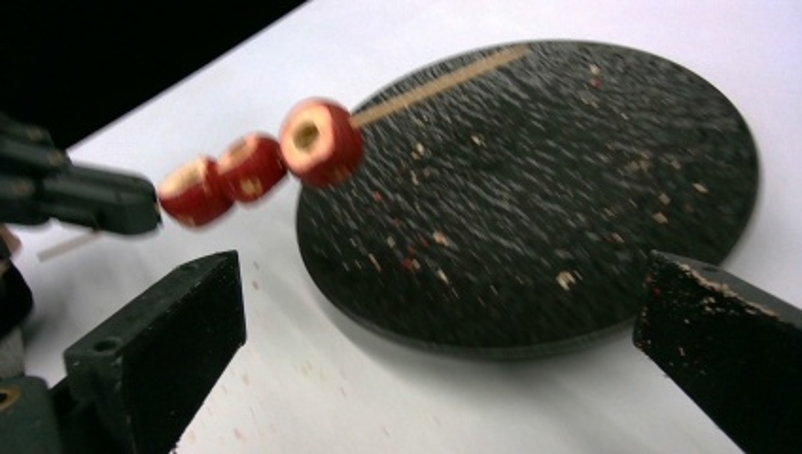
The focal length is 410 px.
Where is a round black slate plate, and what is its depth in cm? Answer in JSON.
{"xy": [570, 165], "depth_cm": 19.8}
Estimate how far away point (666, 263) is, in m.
0.077
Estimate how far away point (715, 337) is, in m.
0.070
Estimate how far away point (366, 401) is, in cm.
16.7
